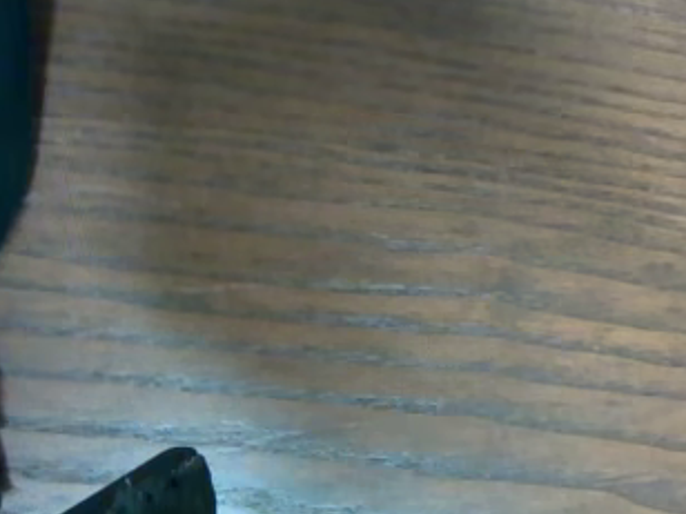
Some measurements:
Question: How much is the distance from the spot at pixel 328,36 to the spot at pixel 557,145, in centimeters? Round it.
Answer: About 7 cm

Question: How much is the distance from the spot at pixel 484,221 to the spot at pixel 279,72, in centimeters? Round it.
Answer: About 7 cm

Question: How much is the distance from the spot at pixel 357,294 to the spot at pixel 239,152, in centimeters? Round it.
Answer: About 5 cm

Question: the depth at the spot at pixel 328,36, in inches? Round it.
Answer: About 8 in

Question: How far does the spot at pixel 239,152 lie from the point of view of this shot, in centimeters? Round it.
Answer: About 19 cm

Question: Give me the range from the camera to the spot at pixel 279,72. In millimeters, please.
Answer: About 194 mm

